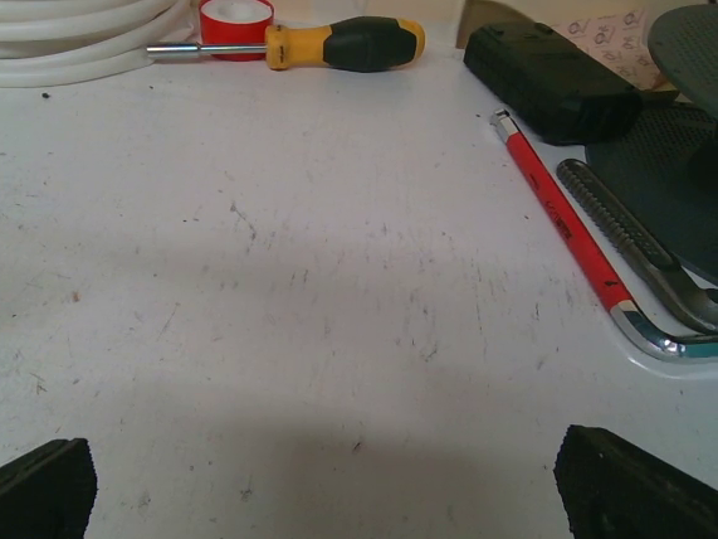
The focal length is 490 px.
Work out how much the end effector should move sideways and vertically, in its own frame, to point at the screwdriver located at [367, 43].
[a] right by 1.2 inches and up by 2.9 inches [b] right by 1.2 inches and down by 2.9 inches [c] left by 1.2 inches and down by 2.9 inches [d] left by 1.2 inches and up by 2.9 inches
[a]

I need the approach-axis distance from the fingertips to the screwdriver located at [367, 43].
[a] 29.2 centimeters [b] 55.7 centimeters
[a]

